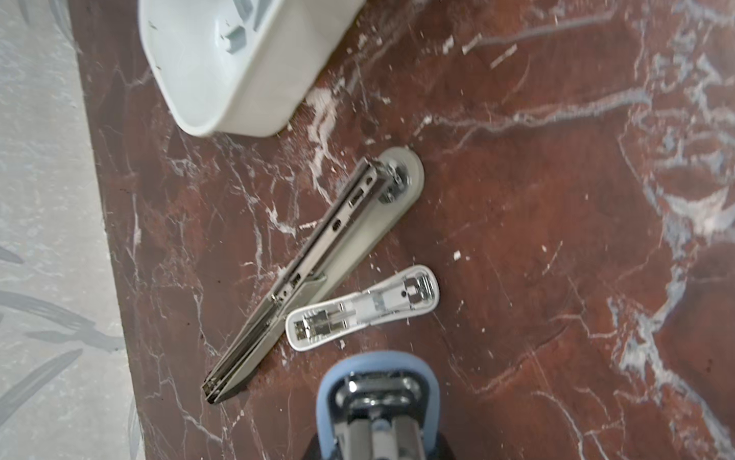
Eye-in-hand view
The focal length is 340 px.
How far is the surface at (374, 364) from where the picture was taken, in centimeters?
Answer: 7.9 centimeters
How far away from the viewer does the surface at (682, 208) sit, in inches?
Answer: 5.7 inches
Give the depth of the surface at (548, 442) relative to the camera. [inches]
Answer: 6.9 inches
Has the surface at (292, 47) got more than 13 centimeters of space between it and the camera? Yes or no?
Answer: Yes
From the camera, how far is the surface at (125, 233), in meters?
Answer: 0.496 meters
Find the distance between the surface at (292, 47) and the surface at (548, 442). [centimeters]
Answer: 26.5 centimeters
